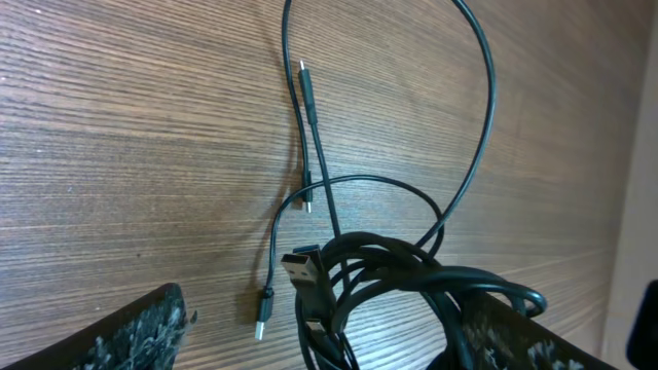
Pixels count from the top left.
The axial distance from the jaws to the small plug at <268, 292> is 9.6 cm.
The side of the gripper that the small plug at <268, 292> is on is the left.
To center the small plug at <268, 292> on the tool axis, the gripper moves 4.0 cm left and 8.8 cm down.
